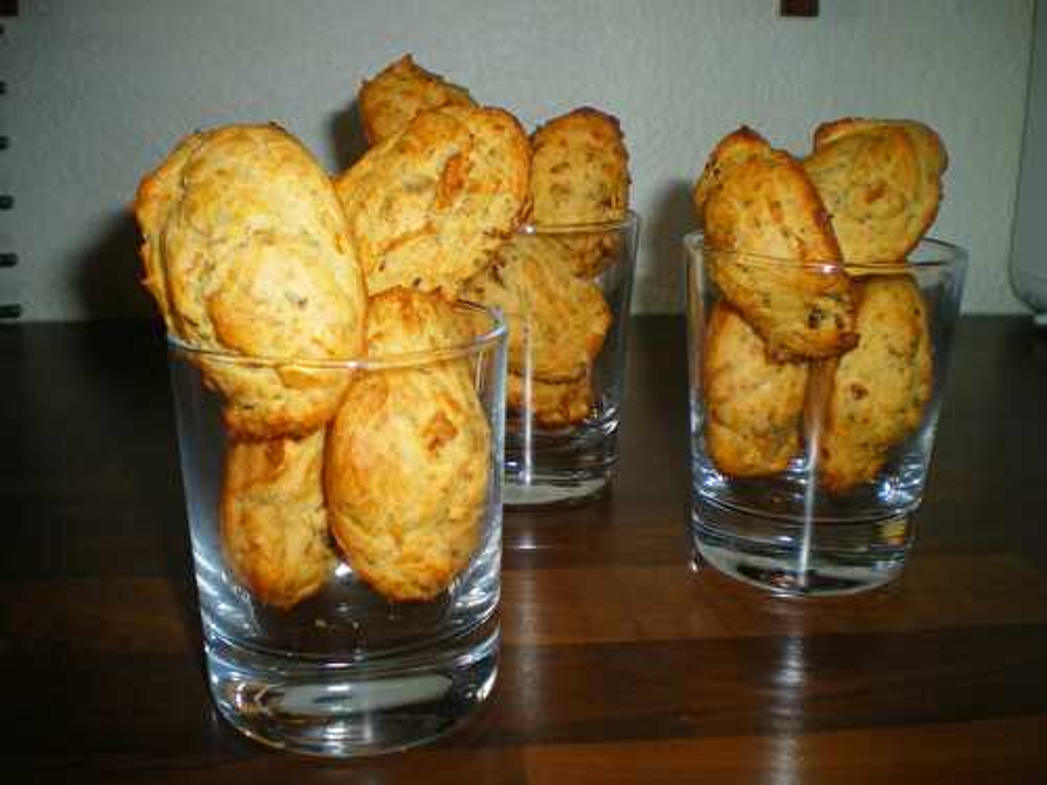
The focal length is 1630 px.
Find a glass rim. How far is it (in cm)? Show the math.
Position in the image: (361, 363)
Endpoints: (168, 346), (507, 333)
Size in the image = √((507 − 168)² + (346 − 333)²) = 339 px
Actual size ≈ 7.6 cm
Depth = focal length × actual size / size in the image = 1630 × 7.6 / 339 = 36.5 cm
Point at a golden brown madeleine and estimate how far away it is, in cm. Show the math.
Position in the image: (409, 455)
Endpoints: (403, 599), (417, 292)
Size in the image = √((417 − 403)² + (599 − 292)²) = 307 px
Actual size ≈ 6.8 cm
Depth = focal length × actual size / size in the image = 1630 × 6.8 / 307 = 36.1 cm
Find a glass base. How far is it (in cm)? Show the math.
Position in the image: (352, 693)
Endpoints: (214, 700), (493, 685)
Size in the image = √((493 − 214)² + (700 − 685)²) = 279 px
Actual size ≈ 6.4 cm
Depth = focal length × actual size / size in the image = 1630 × 6.4 / 279 = 37.4 cm
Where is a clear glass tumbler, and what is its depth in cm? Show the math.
Position in the image: (336, 580)
Endpoints: (327, 752), (373, 359)
Size in the image = √((373 − 327)² + (752 − 359)²) = 396 px
Actual size ≈ 9.0 cm
Depth = focal length × actual size / size in the image = 1630 × 9.0 / 396 = 37.0 cm
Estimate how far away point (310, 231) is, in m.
0.347
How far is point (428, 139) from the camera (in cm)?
39.6
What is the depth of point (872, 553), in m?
0.460
